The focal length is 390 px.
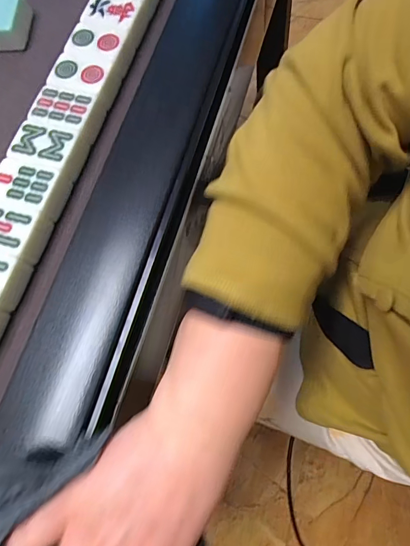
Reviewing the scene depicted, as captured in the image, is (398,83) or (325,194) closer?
(398,83)

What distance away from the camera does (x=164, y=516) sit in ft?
0.705

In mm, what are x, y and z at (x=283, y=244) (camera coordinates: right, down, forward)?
(44, -16, 209)

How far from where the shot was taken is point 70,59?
0.323m

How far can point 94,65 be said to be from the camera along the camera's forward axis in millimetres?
320

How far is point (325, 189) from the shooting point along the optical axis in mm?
209

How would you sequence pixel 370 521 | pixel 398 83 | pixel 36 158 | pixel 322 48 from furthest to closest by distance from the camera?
pixel 370 521 → pixel 36 158 → pixel 322 48 → pixel 398 83

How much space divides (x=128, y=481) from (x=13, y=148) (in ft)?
0.805

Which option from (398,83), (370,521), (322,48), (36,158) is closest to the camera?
(398,83)

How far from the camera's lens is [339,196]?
0.695 ft

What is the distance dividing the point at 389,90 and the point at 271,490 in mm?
926

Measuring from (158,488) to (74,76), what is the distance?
0.995ft

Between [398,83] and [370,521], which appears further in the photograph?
[370,521]

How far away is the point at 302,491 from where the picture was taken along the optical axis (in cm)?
90.3

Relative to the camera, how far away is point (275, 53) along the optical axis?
0.796m

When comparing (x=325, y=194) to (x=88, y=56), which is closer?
(x=325, y=194)

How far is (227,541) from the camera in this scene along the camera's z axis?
89.7cm

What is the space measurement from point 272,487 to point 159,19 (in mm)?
923

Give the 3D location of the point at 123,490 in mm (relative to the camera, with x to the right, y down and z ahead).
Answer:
(-41, 112, 217)

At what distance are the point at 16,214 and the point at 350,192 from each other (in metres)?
0.228

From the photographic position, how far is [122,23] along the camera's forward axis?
329mm

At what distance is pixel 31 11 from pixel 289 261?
0.361 meters

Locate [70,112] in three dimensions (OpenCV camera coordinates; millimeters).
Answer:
(-104, -128, 308)
